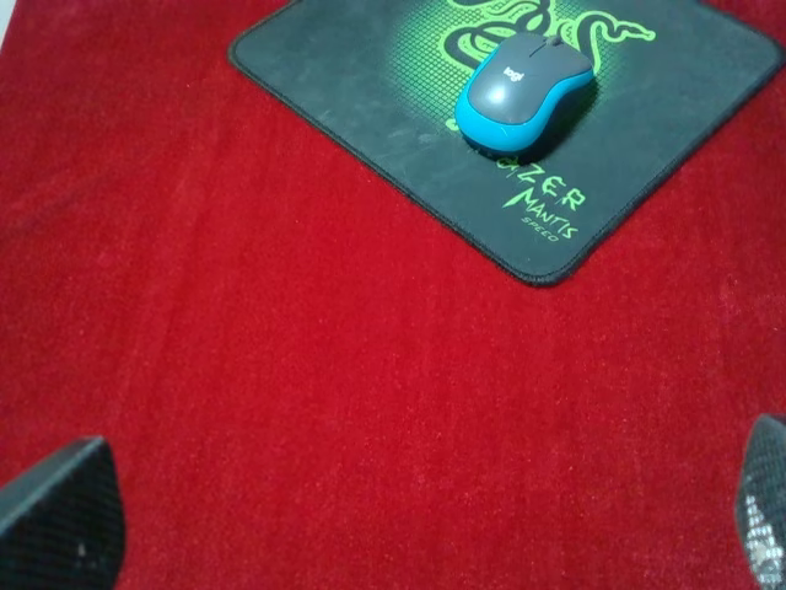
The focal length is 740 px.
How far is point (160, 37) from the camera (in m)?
0.513
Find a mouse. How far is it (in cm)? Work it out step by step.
Location: (521, 85)
Edge pixels: (471, 142), (563, 43)
Size in the image = √((563 − 471)² + (142 − 43)²) = 135 px
Actual size ≈ 8.2 cm
Distance from the camera = focal length × actual size ÷ size in the image = 740 × 8.2 ÷ 135 = 44.9 cm
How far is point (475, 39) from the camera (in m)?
0.491
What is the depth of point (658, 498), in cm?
33.9
